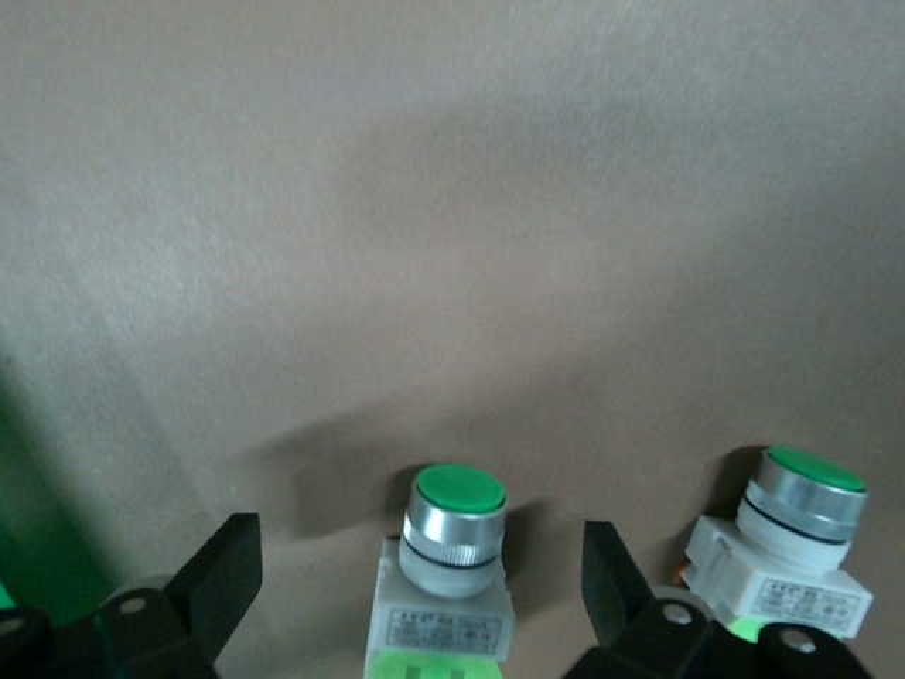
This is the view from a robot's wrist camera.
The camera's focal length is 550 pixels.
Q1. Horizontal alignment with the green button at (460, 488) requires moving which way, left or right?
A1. right

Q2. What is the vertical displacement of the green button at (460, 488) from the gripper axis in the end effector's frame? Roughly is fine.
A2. 26 millimetres up

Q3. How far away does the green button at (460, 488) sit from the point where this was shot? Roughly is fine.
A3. approximately 146 millimetres

